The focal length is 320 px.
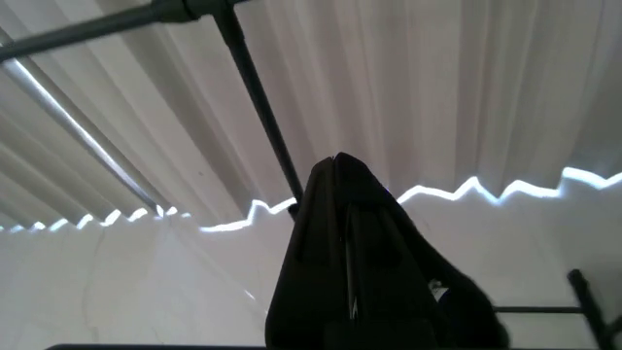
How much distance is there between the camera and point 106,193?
162.5cm

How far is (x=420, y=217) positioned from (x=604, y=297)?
24.03 inches

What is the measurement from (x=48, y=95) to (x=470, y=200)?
169.8cm

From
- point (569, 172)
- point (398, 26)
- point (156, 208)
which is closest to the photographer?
point (398, 26)

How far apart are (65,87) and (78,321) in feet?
3.327

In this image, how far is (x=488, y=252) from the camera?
1.190 m

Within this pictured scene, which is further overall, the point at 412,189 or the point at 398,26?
the point at 412,189

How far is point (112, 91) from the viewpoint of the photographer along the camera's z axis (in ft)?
3.661

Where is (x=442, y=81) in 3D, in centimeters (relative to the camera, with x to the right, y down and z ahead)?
(43.3, -31.5, 103.4)

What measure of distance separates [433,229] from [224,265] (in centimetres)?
91.0

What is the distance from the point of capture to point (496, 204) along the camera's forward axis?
1.302m

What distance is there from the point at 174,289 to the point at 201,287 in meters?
0.132

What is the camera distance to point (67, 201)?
66.32 inches

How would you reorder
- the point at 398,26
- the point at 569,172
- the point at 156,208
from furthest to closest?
the point at 156,208
the point at 569,172
the point at 398,26

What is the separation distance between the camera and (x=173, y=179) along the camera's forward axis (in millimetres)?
1450

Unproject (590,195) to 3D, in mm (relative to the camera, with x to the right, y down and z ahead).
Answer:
(1085, 69, 1228)

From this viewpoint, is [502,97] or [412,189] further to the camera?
[412,189]

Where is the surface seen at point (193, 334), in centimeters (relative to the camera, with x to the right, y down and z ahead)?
(-45.6, 62.0, 125.1)

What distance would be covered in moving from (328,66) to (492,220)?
880 millimetres

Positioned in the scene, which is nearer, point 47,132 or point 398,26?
point 398,26

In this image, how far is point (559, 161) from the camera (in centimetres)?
122.6

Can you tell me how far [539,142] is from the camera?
1.203m

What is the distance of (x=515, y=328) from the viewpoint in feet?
3.314
